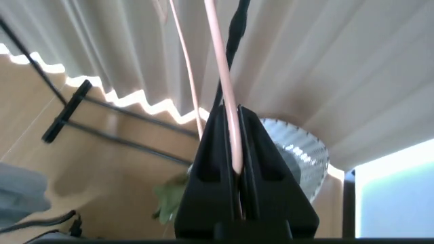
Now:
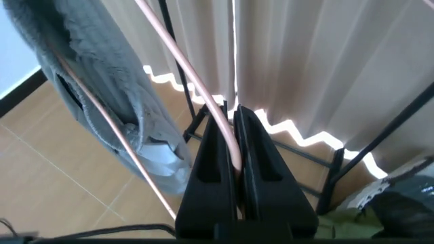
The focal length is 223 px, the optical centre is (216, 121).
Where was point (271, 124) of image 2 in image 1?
[151, 104]
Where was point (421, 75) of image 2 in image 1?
[248, 56]
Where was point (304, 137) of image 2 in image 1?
[181, 115]
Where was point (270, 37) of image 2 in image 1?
[118, 17]
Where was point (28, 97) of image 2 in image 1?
out of view
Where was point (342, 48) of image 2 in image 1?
[184, 30]
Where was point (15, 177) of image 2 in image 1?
out of view
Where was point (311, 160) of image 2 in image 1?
[188, 135]
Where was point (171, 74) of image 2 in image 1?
[33, 54]
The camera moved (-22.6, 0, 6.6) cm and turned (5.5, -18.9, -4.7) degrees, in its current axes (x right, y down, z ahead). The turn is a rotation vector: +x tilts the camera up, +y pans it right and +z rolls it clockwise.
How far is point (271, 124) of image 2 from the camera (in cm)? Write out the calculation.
Same point in image 1: (151, 104)
Lens distortion: small
Without the rotation = (151, 104) rotated by (-5.5, 18.9, 4.7) degrees = (227, 124)
Shift in x = 227 - 271 = -44 px
Pixels from centre = 227 - 216 = 11 px
Depth = (focal length × move right - pixels from centre × move ahead) / shift = (223 × (-22.6) - 11 × 6.6) / (-44) = (-5039.8 - 72.6) / (-44) = -5112.4 / (-44) = 116.2 cm
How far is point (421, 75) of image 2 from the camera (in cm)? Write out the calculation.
Same point in image 1: (248, 56)
Lens distortion: small
Without the rotation = (248, 56) rotated by (-5.5, 18.9, 4.7) degrees = (333, 79)
Shift in x = 333 - 421 = -88 px
Pixels from centre = 333 - 216 = 117 px
Depth = (focal length × move right - pixels from centre × move ahead) / shift = (223 × (-22.6) - 117 × 6.6) / (-88) = (-5039.8 - 772.2) / (-88) = -5812 / (-88) = 66.0 cm
